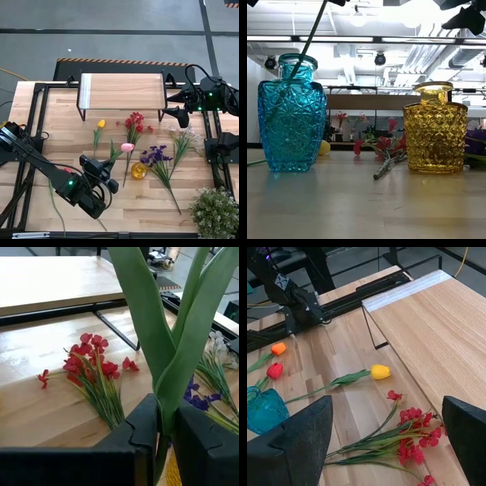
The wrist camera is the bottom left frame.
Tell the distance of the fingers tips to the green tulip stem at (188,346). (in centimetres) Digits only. 3.2
